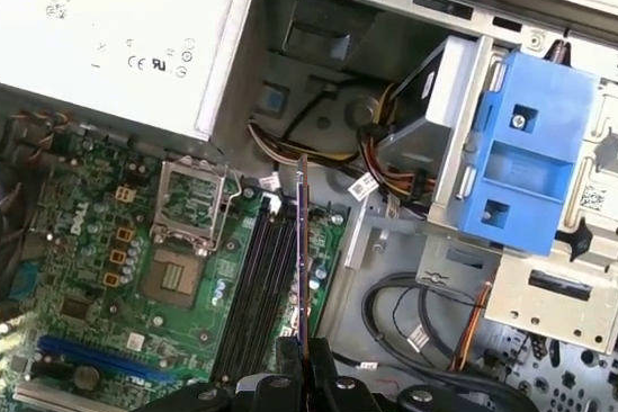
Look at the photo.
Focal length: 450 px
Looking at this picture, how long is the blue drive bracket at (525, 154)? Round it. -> 0.08 metres
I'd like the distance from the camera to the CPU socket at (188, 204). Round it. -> 0.35 metres
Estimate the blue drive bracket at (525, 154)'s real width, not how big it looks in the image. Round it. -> 0.05 metres
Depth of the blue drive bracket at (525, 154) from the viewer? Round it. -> 0.20 metres
